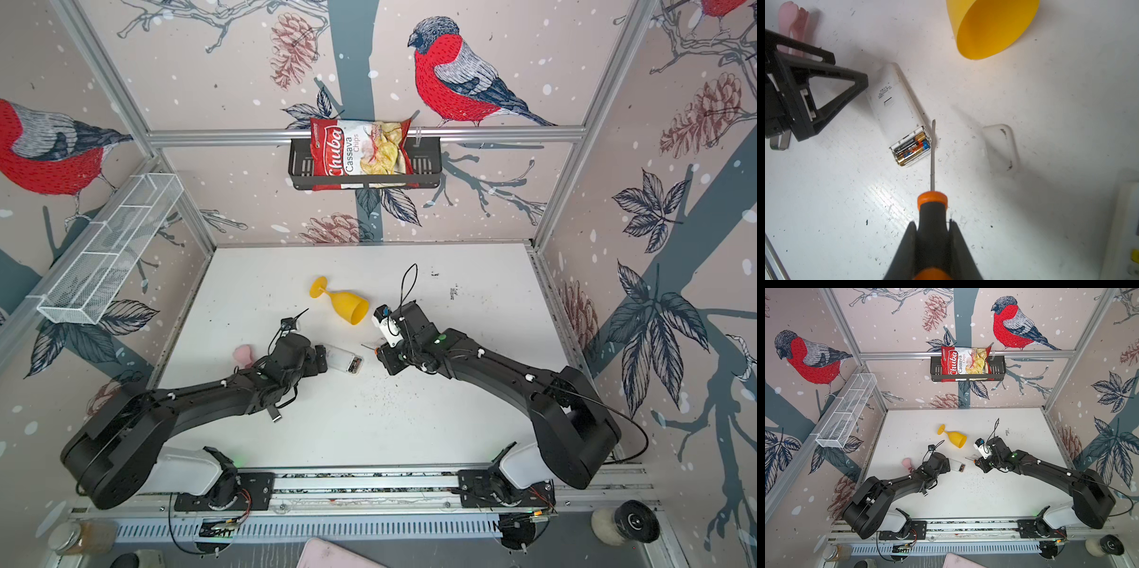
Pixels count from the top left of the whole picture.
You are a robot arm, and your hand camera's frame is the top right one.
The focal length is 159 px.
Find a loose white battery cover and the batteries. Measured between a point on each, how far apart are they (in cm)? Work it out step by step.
Loose white battery cover: pixel (1000, 146), depth ≈ 17.2 cm
Batteries: pixel (912, 149), depth ≈ 19.3 cm
Offset across the image ≈ 9.8 cm
Depth offset = 19.3 − 17.2 = 2.1 cm
Total distance = √(offset across the image² + depth offset²) = √(9.8² + 2.1²) = 10.0 cm
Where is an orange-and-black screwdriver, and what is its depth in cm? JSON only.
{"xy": [932, 199], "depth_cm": 8.9}
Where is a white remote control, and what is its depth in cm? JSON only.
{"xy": [896, 107], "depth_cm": 20.4}
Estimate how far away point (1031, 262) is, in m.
0.156
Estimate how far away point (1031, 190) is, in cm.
16.6
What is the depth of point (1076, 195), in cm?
15.6
